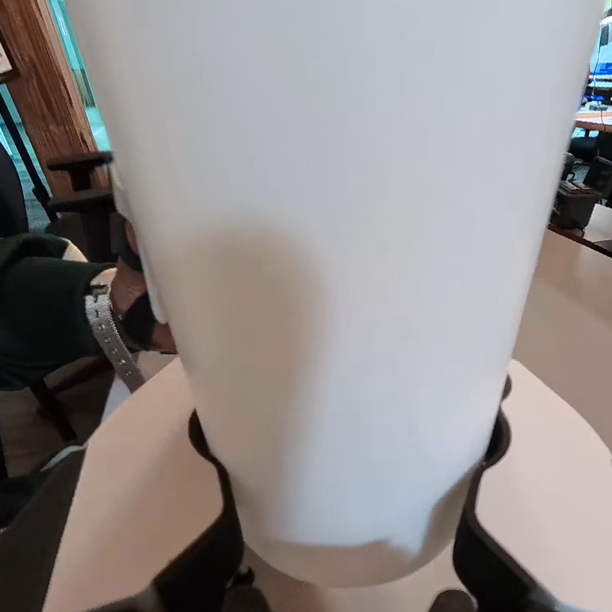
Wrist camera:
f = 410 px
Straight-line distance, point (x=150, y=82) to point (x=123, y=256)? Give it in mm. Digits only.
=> 184
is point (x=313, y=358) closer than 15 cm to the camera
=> yes
